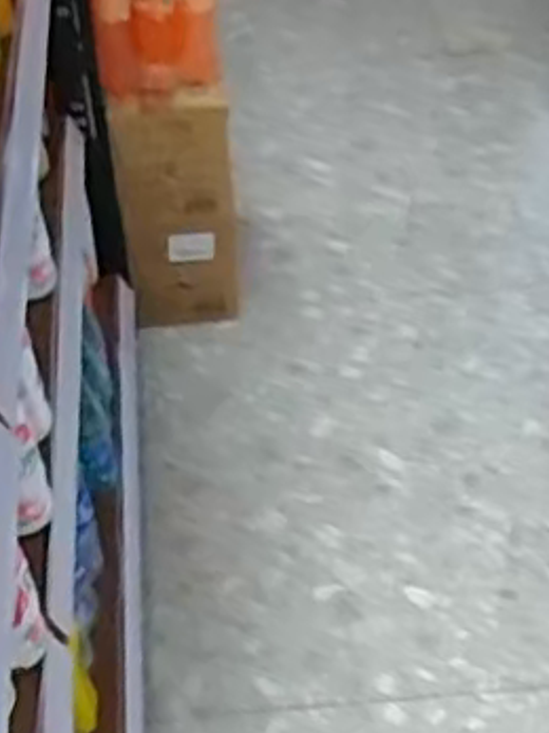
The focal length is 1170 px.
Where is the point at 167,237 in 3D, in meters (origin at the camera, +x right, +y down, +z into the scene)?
(-0.198, -0.236, 2.178)

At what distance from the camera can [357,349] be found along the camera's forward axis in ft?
7.510

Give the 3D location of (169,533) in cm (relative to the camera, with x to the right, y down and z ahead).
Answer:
(-16.9, 27.0, 188.4)

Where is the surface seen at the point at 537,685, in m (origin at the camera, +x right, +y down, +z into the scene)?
(0.378, 0.460, 1.702)

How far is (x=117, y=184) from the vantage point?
2.133m

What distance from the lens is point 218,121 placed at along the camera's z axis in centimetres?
200.9

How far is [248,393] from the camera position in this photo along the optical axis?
2.189 meters

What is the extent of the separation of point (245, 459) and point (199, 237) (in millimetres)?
419

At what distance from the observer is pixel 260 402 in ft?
7.129

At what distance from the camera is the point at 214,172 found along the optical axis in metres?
2.069

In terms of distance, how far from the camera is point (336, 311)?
2382 mm

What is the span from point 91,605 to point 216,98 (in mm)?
951

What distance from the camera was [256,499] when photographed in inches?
78.66

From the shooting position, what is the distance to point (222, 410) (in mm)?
2165

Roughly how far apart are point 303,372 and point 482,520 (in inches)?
18.09

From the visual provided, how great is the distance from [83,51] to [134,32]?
0.090 m

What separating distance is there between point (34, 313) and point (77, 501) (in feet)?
0.796

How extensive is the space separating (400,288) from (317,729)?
1064 mm
